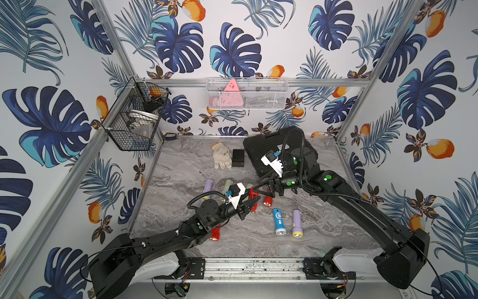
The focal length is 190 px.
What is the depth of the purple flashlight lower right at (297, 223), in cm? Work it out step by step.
Real size ≈ 13.2 cm
Edges: (297, 208), (297, 238)
Size in pixels = 238 − 208 = 30 px
Depth = focal length × real size ÷ size in pixels = 190 × 13.2 ÷ 30 = 83.6 cm
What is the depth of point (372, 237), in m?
0.504
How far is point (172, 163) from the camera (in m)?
1.111
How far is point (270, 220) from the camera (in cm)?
89.4
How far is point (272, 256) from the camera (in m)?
0.796
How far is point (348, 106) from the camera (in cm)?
108.6
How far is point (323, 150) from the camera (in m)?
1.174
